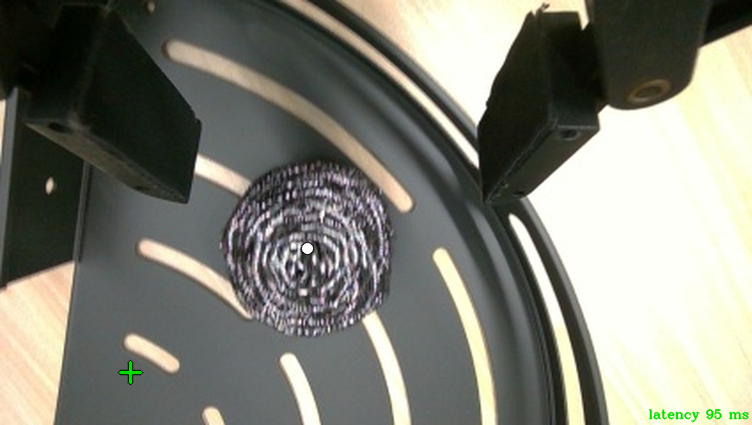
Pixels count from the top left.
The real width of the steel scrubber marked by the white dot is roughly 5.7 cm.
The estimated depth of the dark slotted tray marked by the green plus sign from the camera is 16.5 cm.
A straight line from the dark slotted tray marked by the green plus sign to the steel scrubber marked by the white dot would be 10.8 cm long.
